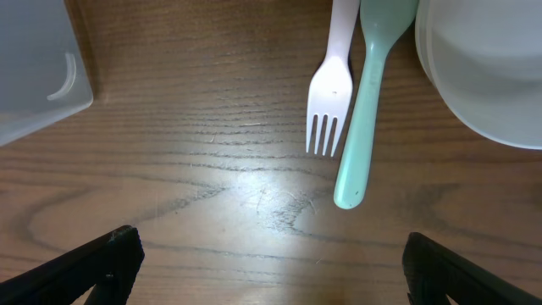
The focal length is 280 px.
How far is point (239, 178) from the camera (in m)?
0.199
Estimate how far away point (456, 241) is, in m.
0.199
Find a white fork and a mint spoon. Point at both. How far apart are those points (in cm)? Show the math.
White fork: at (330, 89), depth ≈ 16.3 cm
Mint spoon: at (386, 15), depth ≈ 14.9 cm
Gap in the image plane ≈ 4.6 cm
Depth gap = 16.3 − 14.9 = 1.4 cm
Total distance = √(gap in the image plane² + depth gap²) = √(4.6² + 1.4²) = 4.8 cm
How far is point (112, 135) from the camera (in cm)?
19.7
